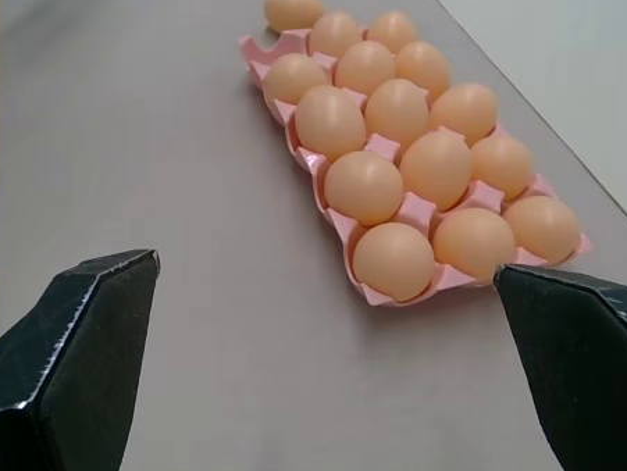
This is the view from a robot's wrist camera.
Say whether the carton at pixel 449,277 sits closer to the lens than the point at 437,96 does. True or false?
true
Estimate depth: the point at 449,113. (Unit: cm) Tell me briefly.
The distance between the lens and the point at 449,113 is 34.2 centimetres.
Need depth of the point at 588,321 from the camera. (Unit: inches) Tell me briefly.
Along the camera's viewing axis, the point at 588,321 is 3.0 inches out.
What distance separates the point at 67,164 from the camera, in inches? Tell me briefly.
The range from the camera to the point at 67,164 is 12.5 inches.
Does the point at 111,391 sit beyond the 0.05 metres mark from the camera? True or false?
true
